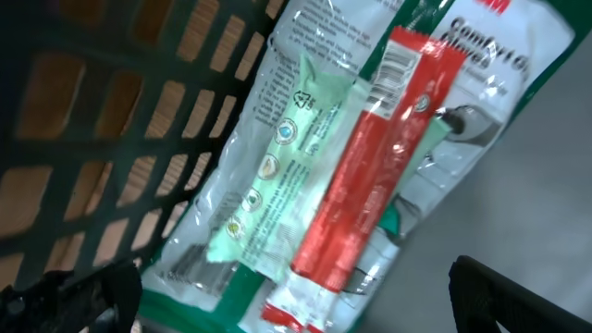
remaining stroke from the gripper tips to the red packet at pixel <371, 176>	46mm
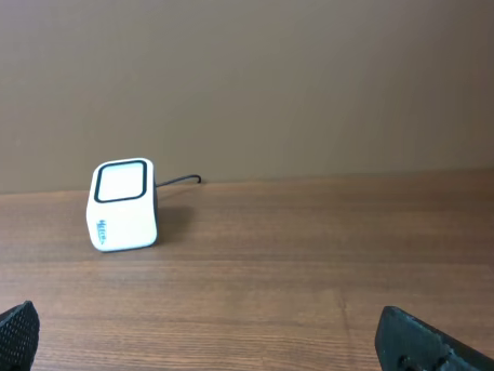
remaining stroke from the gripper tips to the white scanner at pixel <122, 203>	338mm
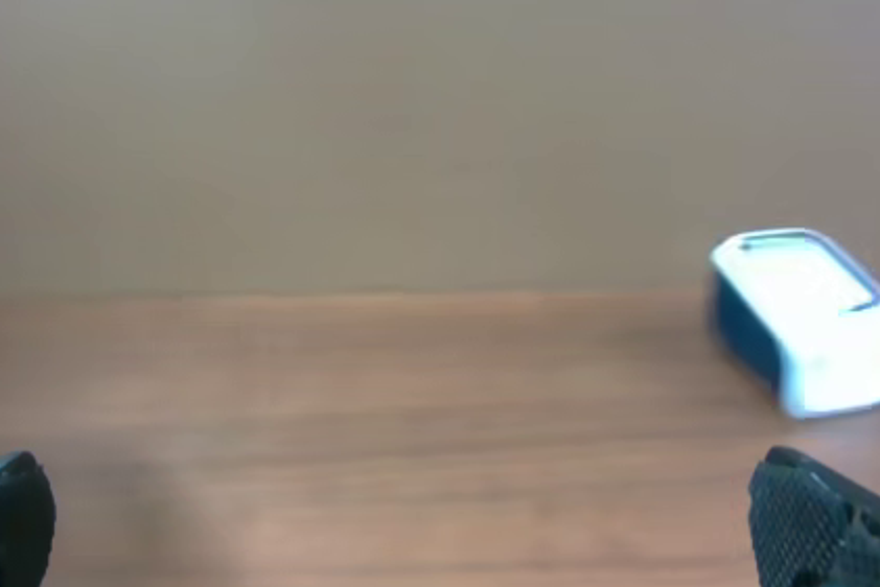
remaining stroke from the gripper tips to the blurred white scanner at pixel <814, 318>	311mm
